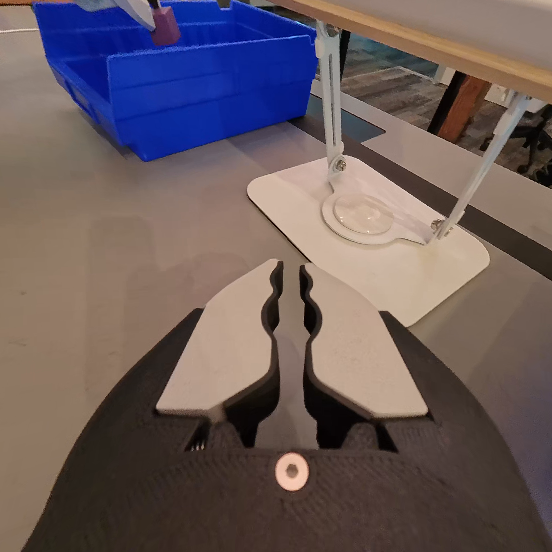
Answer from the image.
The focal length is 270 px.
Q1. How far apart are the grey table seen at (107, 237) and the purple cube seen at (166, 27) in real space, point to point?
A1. 24.2 centimeters

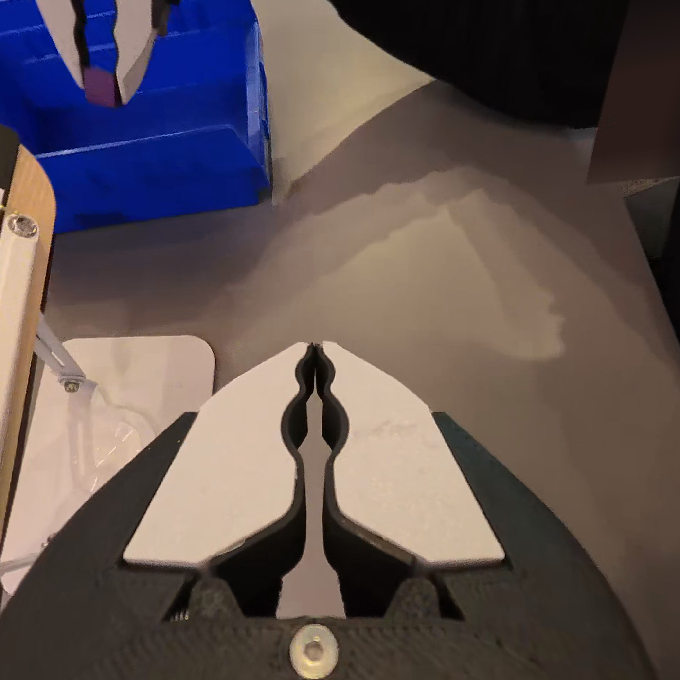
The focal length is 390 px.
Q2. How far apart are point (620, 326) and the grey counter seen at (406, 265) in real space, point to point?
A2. 18.6 centimeters

